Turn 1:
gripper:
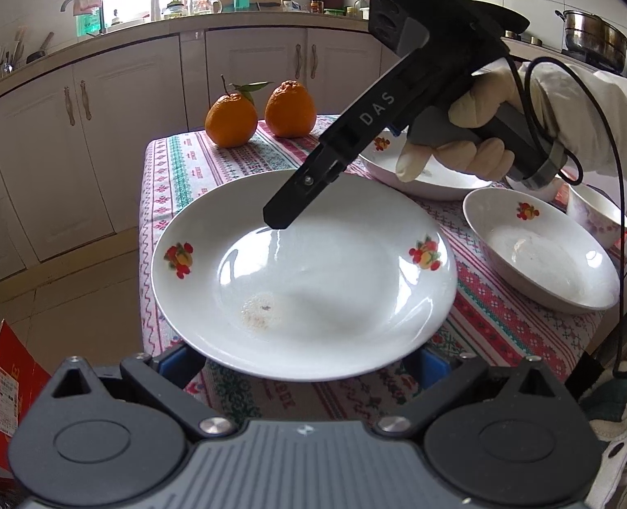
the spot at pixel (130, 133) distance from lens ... 0.84m
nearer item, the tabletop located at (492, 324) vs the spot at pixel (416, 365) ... The spot at pixel (416, 365)
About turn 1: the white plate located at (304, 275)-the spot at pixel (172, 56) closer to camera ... The white plate located at (304, 275)
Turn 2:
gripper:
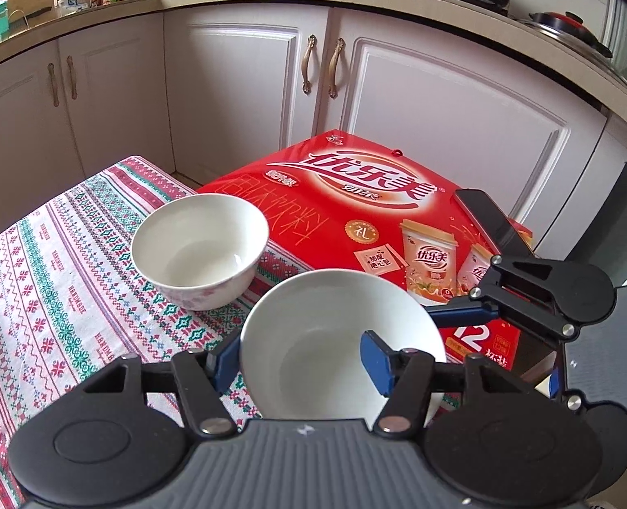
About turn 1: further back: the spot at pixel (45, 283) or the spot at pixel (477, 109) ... The spot at pixel (45, 283)
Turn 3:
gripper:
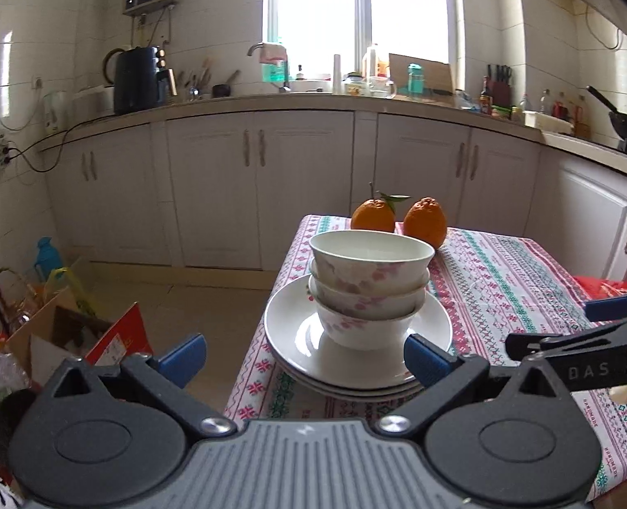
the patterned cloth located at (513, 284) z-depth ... 0.43m
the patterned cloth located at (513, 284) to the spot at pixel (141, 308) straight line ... 1.38m
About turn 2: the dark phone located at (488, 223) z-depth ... 0.40m
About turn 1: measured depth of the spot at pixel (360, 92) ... 1.19m
